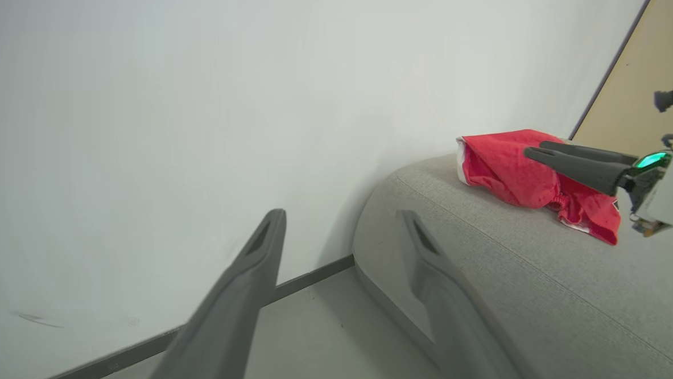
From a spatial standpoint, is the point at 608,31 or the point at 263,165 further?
the point at 608,31

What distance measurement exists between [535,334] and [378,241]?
0.281 metres

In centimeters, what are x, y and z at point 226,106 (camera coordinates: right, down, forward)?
(-14.0, -10.7, 35.6)

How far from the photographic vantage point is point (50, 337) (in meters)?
0.374

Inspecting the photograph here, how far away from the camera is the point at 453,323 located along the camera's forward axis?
6.6 cm

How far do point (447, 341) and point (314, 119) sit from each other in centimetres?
41.1

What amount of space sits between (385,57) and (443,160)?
24.6cm

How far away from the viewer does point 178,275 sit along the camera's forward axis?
1.482ft

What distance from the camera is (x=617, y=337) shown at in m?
0.295

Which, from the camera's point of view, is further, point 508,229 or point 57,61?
point 508,229

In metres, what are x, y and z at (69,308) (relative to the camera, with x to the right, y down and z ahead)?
(-0.359, 0.160, 0.371)

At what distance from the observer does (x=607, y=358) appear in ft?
0.974

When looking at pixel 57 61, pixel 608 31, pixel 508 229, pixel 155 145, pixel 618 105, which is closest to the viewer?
pixel 57 61

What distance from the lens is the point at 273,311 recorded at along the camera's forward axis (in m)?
0.617

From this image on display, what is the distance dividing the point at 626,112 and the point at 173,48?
1868 millimetres

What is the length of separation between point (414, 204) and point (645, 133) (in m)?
1.531

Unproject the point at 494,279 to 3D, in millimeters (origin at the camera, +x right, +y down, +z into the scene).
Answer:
(224, 128, 389)

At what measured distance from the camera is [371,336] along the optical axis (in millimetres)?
605

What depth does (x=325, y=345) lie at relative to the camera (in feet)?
1.869

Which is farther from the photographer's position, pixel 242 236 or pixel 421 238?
pixel 242 236

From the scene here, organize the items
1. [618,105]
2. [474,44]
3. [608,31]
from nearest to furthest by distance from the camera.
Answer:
[474,44] < [608,31] < [618,105]

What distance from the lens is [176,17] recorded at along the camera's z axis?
10.96 inches

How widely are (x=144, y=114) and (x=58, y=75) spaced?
78 mm
